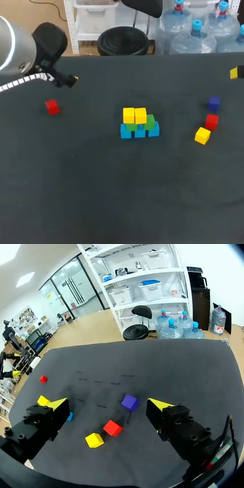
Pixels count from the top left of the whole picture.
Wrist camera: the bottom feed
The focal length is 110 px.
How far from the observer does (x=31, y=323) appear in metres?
2.83

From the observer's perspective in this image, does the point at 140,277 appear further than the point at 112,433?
Yes

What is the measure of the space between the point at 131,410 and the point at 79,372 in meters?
0.28

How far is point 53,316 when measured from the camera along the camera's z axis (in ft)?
12.37

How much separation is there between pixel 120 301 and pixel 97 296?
2.31 meters

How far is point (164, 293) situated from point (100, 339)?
150.0cm

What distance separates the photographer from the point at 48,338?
3.52 meters

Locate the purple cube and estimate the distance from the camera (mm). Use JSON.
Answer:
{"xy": [129, 402], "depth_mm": 255}

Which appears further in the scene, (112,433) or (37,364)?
(37,364)

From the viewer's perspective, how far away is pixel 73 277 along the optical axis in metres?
2.44

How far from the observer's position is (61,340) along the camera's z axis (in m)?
2.85

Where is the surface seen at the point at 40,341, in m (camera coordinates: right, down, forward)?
(-3.066, -0.923, 3.133)

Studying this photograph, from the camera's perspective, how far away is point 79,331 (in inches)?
108.63

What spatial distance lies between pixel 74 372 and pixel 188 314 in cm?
150.1

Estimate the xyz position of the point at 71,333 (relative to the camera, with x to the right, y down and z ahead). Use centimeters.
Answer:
(-150.4, -98.1, 290.2)

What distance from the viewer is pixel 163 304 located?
1382 mm

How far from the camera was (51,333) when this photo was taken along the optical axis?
3.68 m

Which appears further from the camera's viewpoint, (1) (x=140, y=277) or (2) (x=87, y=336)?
(2) (x=87, y=336)
